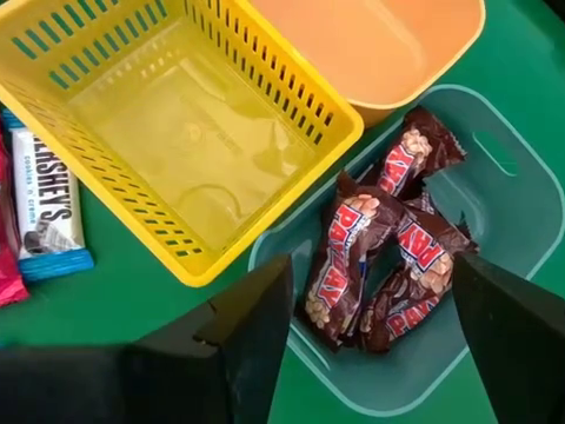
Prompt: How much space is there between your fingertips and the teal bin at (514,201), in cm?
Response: Approximately 15.1 cm

